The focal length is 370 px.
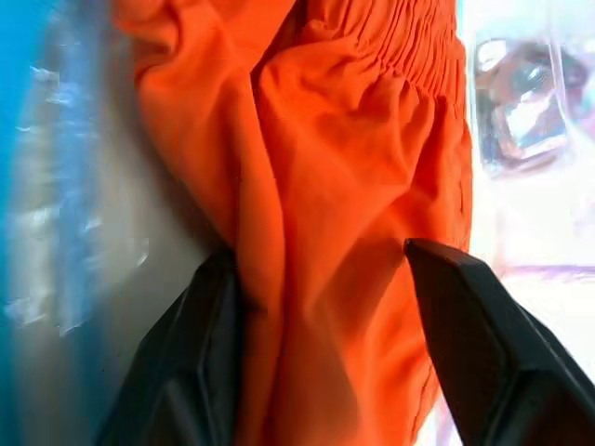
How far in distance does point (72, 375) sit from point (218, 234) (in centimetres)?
4.1

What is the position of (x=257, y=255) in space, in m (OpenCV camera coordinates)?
(-0.007, 0.007, 0.076)

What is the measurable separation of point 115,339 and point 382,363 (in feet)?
0.23

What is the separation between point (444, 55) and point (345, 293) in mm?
122

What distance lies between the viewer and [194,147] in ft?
0.25

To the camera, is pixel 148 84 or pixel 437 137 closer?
pixel 148 84

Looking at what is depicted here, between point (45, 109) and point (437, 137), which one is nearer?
point (45, 109)

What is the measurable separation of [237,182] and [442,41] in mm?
128

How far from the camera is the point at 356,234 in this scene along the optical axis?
93 millimetres

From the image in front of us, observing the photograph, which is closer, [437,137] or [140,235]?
[140,235]

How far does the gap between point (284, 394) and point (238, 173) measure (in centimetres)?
4.9

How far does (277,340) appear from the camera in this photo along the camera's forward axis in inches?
3.13

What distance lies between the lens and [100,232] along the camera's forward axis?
8.0cm

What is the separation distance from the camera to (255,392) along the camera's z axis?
0.257 feet

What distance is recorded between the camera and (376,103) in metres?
0.12

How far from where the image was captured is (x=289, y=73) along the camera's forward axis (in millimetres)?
97

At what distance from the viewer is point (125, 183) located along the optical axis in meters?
0.08

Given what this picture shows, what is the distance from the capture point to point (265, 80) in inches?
3.54

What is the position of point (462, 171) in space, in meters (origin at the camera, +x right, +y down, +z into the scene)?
(0.071, -0.021, 0.152)

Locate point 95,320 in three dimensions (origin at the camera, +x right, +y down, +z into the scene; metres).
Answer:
(-0.041, 0.021, 0.076)
